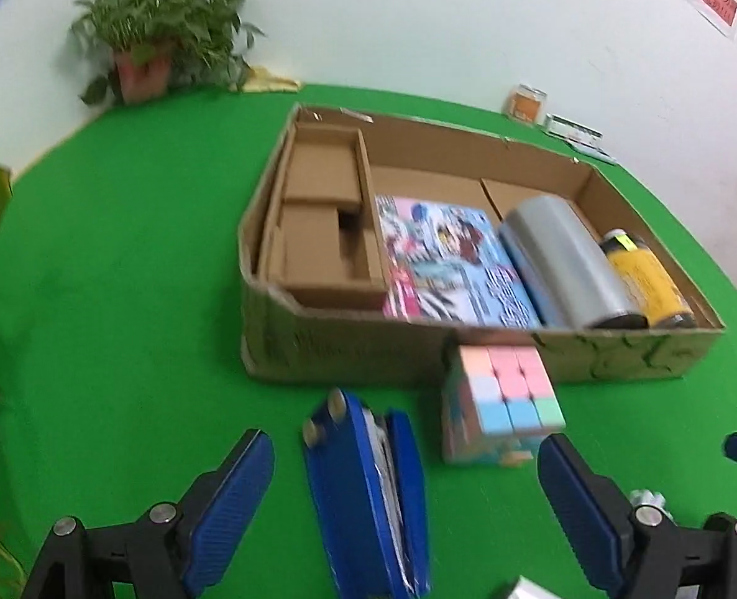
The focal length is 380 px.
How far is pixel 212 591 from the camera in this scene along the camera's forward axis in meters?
0.151

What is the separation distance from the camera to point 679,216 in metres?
1.118

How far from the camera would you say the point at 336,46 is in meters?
0.760

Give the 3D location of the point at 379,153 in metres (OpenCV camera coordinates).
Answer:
(0.011, -0.181, 0.459)

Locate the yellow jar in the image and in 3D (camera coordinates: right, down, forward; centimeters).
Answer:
[647,281], at (22.8, -1.9, 25.9)

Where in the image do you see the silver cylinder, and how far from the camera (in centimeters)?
(567,265), 26.7 centimeters

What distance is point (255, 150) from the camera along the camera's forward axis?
49.8cm

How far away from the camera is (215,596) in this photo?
149 mm

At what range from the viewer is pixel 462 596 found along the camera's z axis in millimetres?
164

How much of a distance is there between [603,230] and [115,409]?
0.561 meters

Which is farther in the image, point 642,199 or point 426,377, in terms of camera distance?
point 642,199

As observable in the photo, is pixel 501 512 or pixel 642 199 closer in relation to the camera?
pixel 501 512

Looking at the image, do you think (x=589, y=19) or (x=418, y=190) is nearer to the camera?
(x=418, y=190)

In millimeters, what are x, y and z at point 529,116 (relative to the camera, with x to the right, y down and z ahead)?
(392, -469, 839)

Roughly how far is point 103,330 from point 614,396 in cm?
42.8

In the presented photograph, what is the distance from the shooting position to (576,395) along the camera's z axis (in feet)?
0.899

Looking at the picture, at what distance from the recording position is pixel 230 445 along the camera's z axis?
215 mm

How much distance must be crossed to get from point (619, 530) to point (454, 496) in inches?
6.58

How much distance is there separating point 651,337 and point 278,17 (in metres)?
0.916
